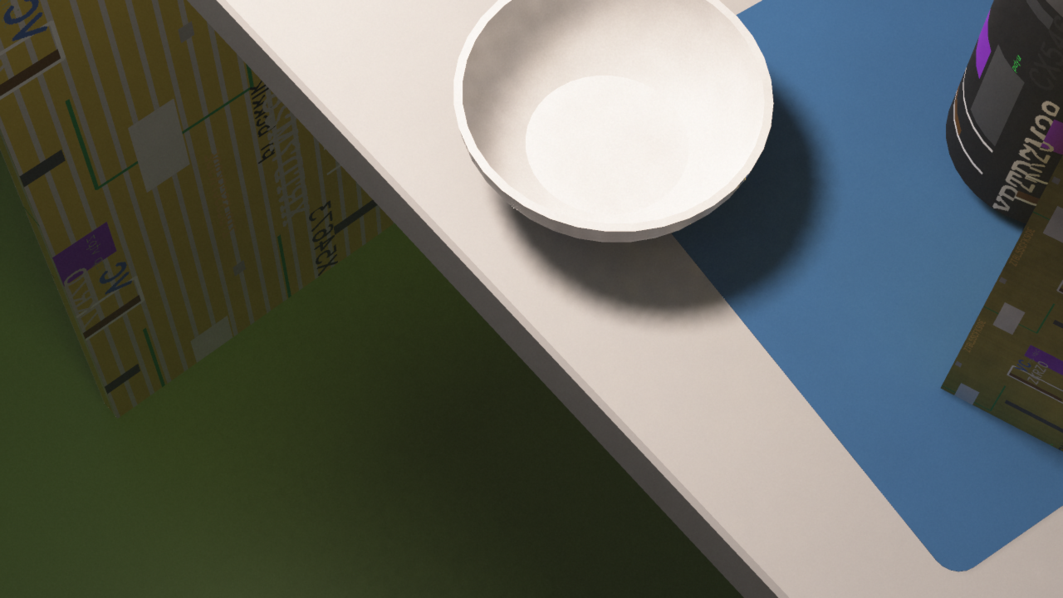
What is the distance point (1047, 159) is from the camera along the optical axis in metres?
0.63

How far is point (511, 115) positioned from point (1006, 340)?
0.19 meters

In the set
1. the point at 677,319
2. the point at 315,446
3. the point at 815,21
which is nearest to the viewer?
the point at 677,319

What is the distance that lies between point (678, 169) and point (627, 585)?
3.033ft

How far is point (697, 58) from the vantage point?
0.68 metres

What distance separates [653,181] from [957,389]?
0.13 m

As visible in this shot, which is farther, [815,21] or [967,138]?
[815,21]

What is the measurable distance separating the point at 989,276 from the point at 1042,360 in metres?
0.07

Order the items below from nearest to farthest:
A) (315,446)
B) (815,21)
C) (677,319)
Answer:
1. (677,319)
2. (815,21)
3. (315,446)

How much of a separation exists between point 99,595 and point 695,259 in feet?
3.27

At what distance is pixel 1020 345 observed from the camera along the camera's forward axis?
594 mm

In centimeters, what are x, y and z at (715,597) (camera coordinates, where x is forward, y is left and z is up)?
(155.2, -15.0, -24.4)

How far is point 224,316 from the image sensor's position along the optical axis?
63.33 inches

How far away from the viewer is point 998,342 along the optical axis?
1.965 feet

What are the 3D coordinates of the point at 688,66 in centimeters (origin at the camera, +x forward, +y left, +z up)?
(68.3, -5.7, 8.4)

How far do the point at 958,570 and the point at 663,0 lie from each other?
22.4cm

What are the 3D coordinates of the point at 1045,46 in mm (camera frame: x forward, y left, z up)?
(589, -159, 78)

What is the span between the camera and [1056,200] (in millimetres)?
526

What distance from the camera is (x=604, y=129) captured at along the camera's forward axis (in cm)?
68.0

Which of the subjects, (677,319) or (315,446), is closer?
(677,319)

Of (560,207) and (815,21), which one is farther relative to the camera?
(815,21)

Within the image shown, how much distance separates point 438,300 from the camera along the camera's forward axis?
1.67 m

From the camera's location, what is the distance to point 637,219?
660mm
